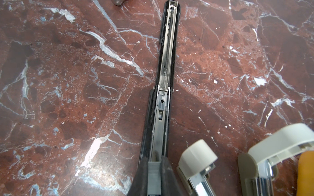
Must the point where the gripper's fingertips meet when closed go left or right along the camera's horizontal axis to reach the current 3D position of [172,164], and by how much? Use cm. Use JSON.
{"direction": "right", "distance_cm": 2.6}

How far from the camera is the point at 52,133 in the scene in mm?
140

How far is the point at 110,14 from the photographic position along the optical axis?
0.193 m

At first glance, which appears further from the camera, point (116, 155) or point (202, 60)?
point (202, 60)

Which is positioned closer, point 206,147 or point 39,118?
point 206,147

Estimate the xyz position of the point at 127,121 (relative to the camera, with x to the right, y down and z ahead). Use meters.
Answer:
(-0.034, 0.029, 0.151)

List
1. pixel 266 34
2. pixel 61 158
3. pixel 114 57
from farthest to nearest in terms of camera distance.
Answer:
pixel 266 34, pixel 114 57, pixel 61 158

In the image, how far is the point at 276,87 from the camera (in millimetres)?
183

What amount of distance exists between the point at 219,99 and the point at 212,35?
11.2cm

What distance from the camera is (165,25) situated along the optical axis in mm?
162

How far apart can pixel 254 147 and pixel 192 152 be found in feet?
0.335

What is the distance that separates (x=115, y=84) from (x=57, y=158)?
4.34 inches

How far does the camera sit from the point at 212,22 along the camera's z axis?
0.207 metres

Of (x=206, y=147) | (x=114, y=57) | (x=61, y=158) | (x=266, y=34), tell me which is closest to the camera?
(x=206, y=147)

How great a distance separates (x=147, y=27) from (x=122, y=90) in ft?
0.372

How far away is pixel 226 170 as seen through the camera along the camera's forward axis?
0.145 meters

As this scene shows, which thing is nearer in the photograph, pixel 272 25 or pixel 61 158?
pixel 61 158

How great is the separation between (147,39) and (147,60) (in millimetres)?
37

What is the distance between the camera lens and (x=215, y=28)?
0.204 metres

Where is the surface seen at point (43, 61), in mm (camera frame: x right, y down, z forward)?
(-161, -51, 162)

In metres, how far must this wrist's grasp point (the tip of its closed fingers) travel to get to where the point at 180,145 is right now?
0.066

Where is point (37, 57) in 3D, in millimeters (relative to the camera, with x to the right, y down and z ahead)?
(-170, -58, 163)

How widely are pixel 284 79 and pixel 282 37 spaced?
8.5 centimetres

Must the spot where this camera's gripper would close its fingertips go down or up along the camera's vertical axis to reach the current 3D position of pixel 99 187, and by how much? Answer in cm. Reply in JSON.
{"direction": "down", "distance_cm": 4.7}

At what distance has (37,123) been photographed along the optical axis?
0.464ft

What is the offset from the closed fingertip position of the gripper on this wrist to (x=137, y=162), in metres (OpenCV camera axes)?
(-0.018, 0.025, 0.045)

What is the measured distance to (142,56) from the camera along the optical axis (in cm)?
17.7
